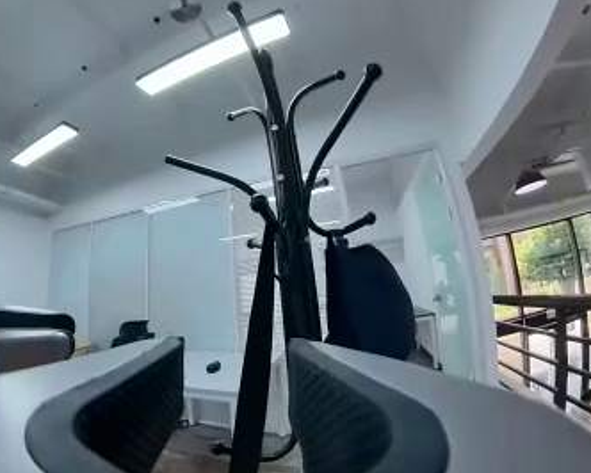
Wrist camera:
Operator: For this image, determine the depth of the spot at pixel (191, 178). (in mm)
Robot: Around 2843 mm.
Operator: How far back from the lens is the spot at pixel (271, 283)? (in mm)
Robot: Around 315 mm.
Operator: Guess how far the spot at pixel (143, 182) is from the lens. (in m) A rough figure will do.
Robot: Around 2.99 m.
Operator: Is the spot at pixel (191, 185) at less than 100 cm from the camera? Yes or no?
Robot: No.
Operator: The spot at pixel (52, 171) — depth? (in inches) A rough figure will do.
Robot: Around 112 in.
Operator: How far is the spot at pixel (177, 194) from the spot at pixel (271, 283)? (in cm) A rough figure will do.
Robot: Around 290 cm.
